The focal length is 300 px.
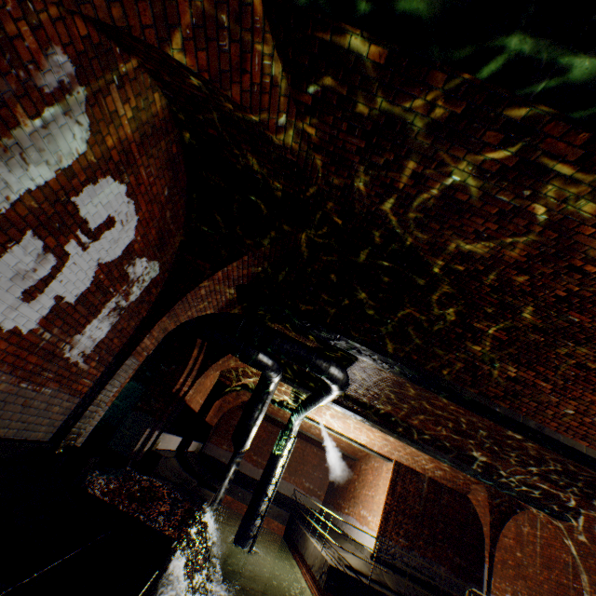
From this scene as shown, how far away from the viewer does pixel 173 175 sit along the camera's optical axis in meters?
4.37

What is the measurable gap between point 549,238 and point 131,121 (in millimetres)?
4601

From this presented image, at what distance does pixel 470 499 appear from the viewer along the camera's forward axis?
13.9 metres

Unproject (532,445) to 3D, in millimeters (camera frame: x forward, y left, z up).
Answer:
(7184, -5646, -3558)

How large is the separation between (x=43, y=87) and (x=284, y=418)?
18.9 meters

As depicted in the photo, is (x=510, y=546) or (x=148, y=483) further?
(x=510, y=546)

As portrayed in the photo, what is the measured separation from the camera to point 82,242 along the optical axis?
11.1 feet

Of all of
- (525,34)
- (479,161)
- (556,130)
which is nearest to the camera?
(525,34)

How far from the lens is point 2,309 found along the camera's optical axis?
2.86 m

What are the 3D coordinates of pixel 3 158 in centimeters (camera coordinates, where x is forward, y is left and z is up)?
(232, 230, 109)

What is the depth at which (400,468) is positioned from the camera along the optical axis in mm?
14070

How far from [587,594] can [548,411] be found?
29.9 feet

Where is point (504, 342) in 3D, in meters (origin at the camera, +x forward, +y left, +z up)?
(4.68, -3.24, -0.69)

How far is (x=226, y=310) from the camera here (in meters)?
6.91

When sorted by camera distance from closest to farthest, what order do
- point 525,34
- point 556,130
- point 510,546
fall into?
1. point 525,34
2. point 556,130
3. point 510,546

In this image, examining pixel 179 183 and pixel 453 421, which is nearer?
pixel 179 183

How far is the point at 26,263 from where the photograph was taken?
2875 mm

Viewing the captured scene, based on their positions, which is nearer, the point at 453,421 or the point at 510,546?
the point at 453,421

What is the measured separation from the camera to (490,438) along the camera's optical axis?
26.7 ft

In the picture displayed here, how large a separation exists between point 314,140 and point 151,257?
123 inches

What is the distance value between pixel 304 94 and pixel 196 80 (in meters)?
1.03

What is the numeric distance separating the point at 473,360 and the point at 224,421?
70.2 feet

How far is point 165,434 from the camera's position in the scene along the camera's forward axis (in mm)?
10086
